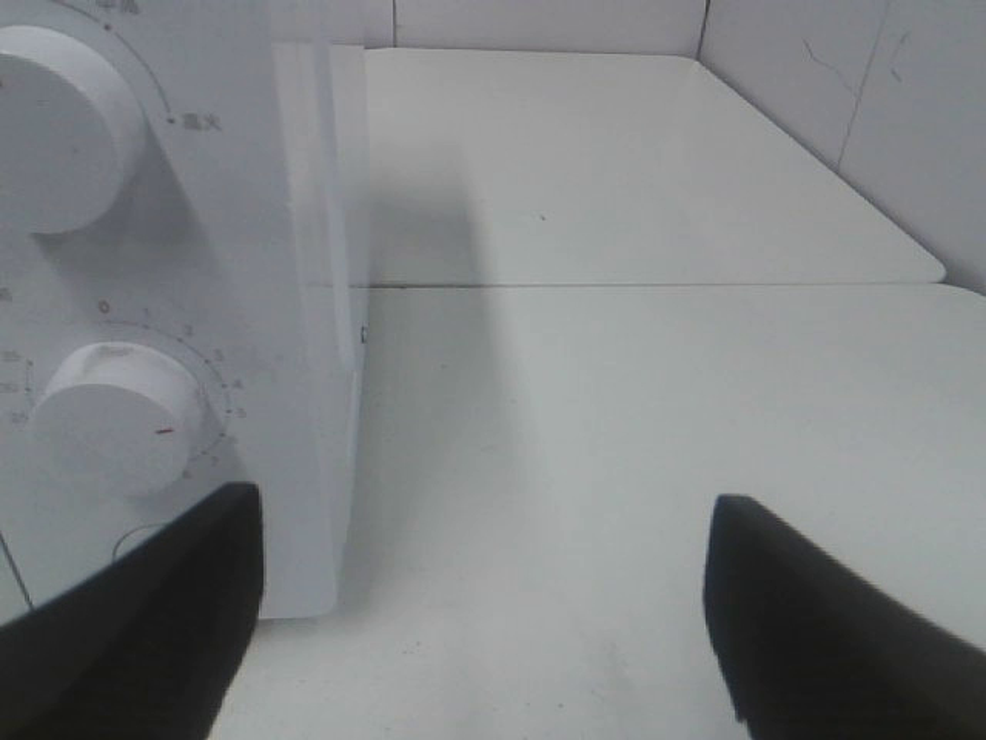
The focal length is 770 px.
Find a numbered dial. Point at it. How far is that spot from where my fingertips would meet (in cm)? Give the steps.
Where the fingertips would meet: pixel (494, 542), depth ≈ 12.0 cm
Numbered dial: pixel (73, 124), depth ≈ 14.6 cm
Forward = object depth - fingertip depth = 14.6 - 12.0 = 2.6 cm
Right of the fingertips ≈ -7.9 cm
Down from the fingertips ≈ -7.2 cm
Straight-line distance = √(forward² + right² + down²) = √(2.6² + (-7.9)² + (-7.2)²) = 11.0 cm
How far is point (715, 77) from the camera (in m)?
0.88
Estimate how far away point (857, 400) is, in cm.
40.6
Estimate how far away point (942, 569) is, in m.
0.32
